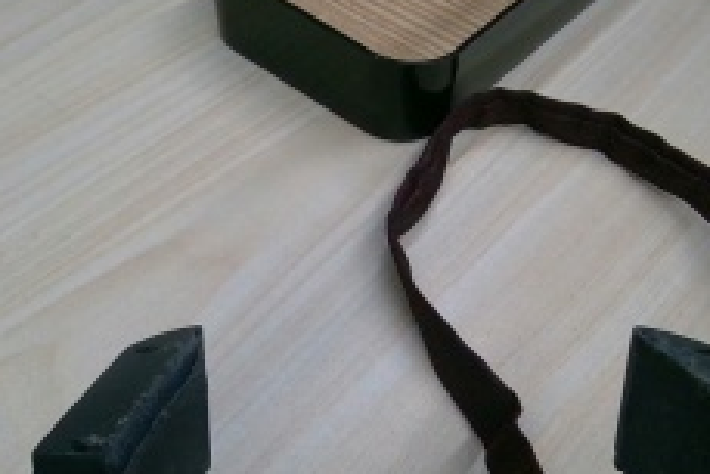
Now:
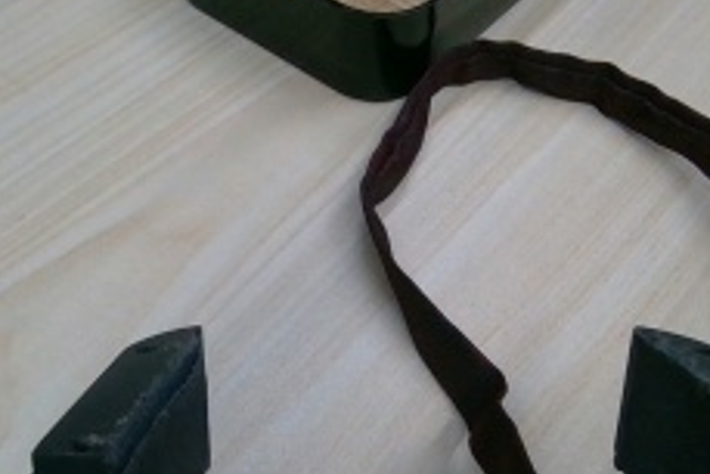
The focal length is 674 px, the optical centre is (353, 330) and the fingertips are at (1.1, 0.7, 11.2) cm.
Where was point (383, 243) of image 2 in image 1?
[405, 271]
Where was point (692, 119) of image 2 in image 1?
[693, 167]
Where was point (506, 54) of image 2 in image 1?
[521, 101]
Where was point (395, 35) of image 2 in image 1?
[420, 81]
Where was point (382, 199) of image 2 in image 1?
[405, 231]
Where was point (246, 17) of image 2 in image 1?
[279, 59]
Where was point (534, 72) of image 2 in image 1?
[547, 119]
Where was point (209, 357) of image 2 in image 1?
[241, 374]
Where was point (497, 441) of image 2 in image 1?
[511, 457]
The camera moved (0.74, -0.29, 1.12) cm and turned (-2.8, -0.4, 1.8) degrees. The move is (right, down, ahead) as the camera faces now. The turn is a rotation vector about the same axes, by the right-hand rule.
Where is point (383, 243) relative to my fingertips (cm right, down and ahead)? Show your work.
Match in image 1: (405, 271)
Lens distortion: small
With the camera's turn undone = (405, 271) rotated by (2.8, 0.4, -1.8) degrees = (408, 236)
Disparity in x = 408 - 383 = 25 px
Pixels from centre = 408 - 353 = 55 px
Depth = (focal length * move right - pixels from centre * move ahead) / disparity = (674 * 0.74 - 55 * 1.12) / 25 = (498.76 - 61.6) / 25 = 437.16 / 25 = 17.5 cm
Right of the camera = (x - centre x) * depth / focal length = (383 - 353) * 17.5 / 674 = 0.8 cm
Down from the camera = (y - centre y) * depth / focal length = (243 - 330) * 17.5 / 674 = -2.3 cm
Offset = (right, down, depth) - fingertips = (0.8, -2.3, 17.5) - (1.1, 0.7, 11.2) = (-0.3, -3.0, 6.3) cm
Between the fingers? no
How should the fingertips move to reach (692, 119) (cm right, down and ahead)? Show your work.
Match in image 1: (693, 167)
Lens distortion: small
With the camera's turn undone = (693, 167) rotated by (2.8, 0.4, -1.8) degrees = (698, 120)
Disparity in x = 698 - 692 = 6 px, too small to triangulate
Depth by eye: about 18.7 cm
Right of the camera = (x - centre x) * depth / focal length = (692 - 353) * 18.7 / 674 = 9.4 cm
Down from the camera = (y - centre y) * depth / focal length = (119 - 330) * 18.7 / 674 = -5.9 cm
Offset = (right, down, depth) - fingertips = (9.4, -5.9, 18.7) - (1.1, 0.7, 11.2) = (8.3, -6.6, 7.5) cm
Between the fingers? no
